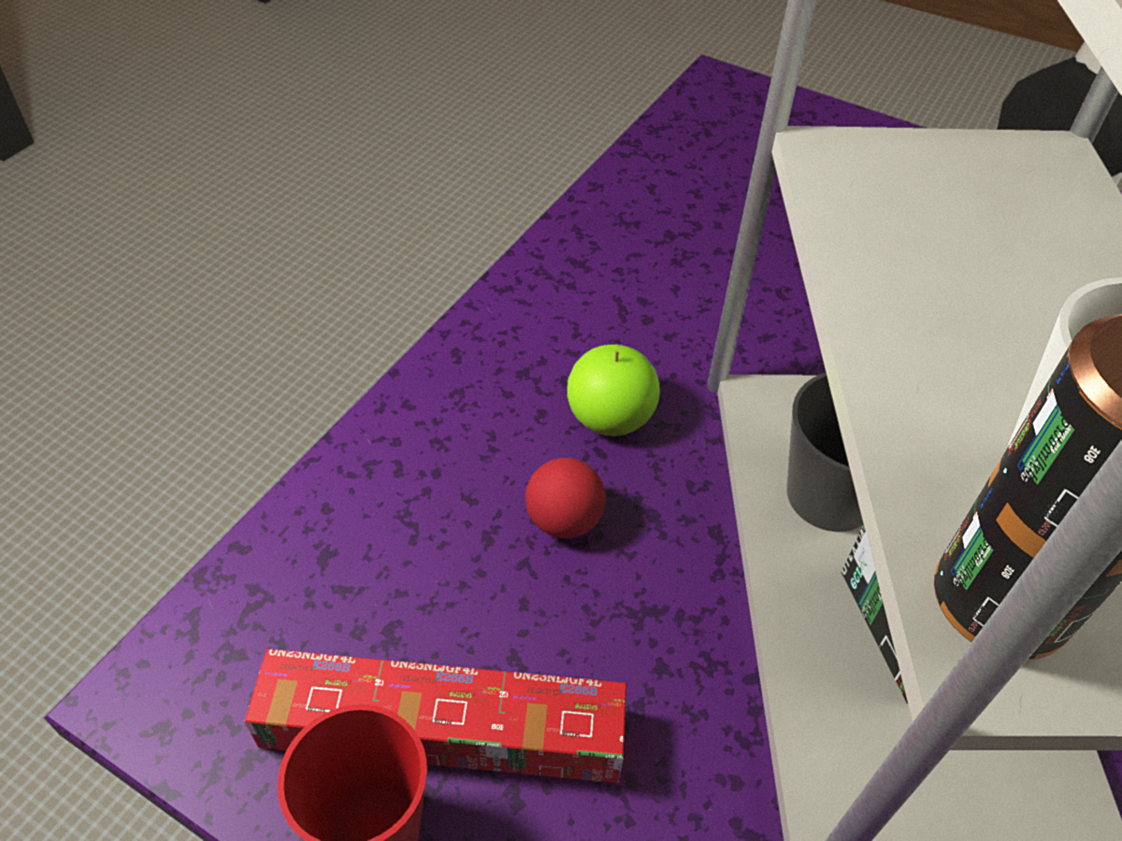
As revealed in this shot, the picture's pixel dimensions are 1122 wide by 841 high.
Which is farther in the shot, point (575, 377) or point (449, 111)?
point (449, 111)

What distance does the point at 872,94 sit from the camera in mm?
2394

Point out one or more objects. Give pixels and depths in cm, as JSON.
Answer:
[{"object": "cup", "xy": [354, 777], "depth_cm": 54.5}]

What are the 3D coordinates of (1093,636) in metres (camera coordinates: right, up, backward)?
(0.203, -0.083, -0.376)

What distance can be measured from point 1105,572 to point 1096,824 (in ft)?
1.032

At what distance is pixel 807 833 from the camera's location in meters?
0.540

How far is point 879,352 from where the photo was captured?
1.543 feet

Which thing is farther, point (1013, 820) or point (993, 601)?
point (1013, 820)

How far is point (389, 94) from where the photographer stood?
2337 millimetres

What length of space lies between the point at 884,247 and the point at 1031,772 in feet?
1.027

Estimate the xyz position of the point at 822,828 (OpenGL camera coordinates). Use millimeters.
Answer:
(144, -224, -542)

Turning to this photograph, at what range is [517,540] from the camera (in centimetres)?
67.2

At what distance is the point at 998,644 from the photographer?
28.7cm

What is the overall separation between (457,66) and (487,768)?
7.063ft

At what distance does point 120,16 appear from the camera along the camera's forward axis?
8.316 feet

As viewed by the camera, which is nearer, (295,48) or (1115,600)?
(1115,600)

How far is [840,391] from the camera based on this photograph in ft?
1.501

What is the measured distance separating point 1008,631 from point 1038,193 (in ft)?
1.180
